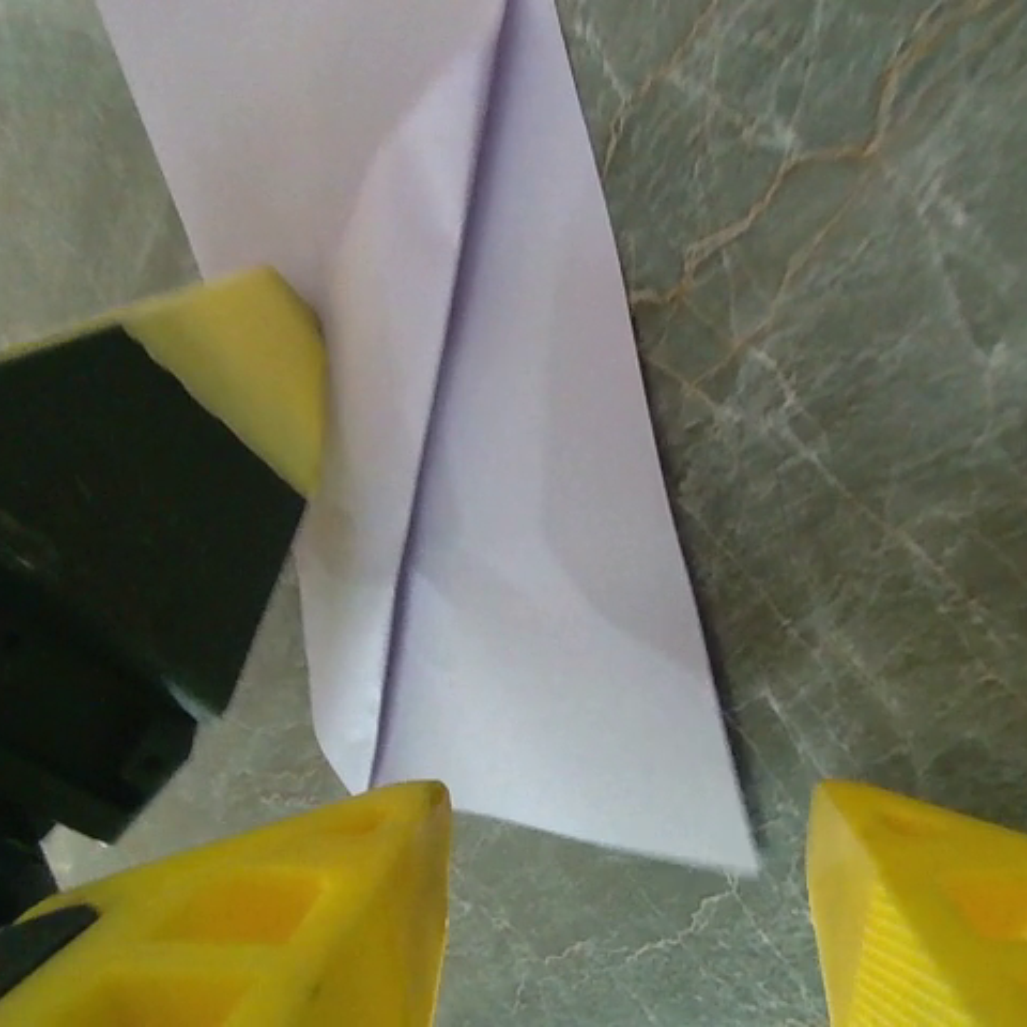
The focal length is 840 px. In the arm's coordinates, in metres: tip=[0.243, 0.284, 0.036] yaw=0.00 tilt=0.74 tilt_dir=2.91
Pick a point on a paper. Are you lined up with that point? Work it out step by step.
Paper: at (390, 150)
Going straight down, the gripper lands at: (737, 745)
Error right in the picture ≈ -0.065 m
Error up in the picture ≈ 0.075 m
Picture right, in the arm's axes = (cos(yaw), sin(yaw)) = (cos(0.00), sin(0.00)) = (1.000, 0.000)
Picture up, in the arm's axes = (-sin(yaw), cos(yaw)) = (0.000, 1.000)
Move = error right × picture right + error up × picture up = -0.065 × (1.000, 0.000) + 0.075 × (0.000, 1.000) = (-0.065, 0.075) m
New position = tip + move = (0.243, 0.284) + (-0.065, 0.075) = (0.178, 0.359) m
Distance to move = √((-0.065)² + 0.075²) = 0.099 m
Lined up (within 0.02 m)? 0.099 ≥ 0.02, so no
